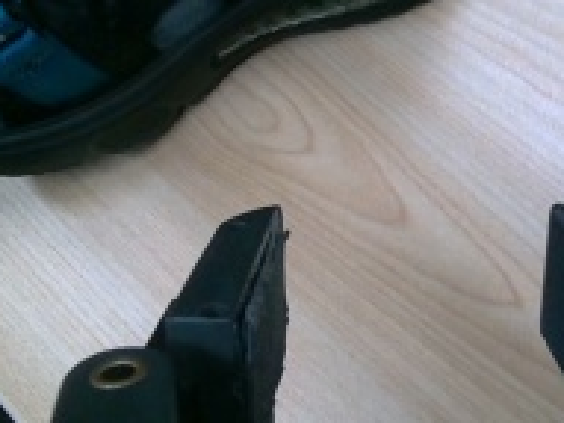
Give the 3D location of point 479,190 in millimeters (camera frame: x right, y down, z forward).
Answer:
(57, -6, 178)

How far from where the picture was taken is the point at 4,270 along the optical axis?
21.6 cm

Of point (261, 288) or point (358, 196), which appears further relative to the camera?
point (358, 196)

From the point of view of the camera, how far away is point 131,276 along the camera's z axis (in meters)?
0.20

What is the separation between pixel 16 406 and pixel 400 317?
0.385 ft

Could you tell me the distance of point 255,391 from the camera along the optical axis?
3.03 inches

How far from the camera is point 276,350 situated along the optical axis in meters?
0.09

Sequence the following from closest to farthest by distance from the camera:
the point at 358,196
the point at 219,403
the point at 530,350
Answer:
the point at 219,403 → the point at 530,350 → the point at 358,196

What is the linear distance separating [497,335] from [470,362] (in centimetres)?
1.0

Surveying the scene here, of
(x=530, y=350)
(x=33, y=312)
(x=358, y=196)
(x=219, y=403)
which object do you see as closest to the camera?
(x=219, y=403)

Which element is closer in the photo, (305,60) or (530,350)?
(530,350)

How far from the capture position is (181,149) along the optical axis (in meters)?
0.21

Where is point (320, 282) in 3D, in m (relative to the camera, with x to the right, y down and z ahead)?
(0.011, 0.020, 0.185)

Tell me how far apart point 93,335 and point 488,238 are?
0.395 feet

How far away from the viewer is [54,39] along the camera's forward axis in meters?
0.17

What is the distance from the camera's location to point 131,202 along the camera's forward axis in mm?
210

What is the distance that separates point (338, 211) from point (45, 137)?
0.283 ft

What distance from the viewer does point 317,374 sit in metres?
0.18

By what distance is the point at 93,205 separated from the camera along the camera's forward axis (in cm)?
21.4

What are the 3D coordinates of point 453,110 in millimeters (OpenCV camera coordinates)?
(51, -30, 187)

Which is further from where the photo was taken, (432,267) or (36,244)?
(36,244)

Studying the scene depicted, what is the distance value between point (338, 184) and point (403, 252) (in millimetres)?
29

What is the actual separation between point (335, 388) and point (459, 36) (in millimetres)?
112
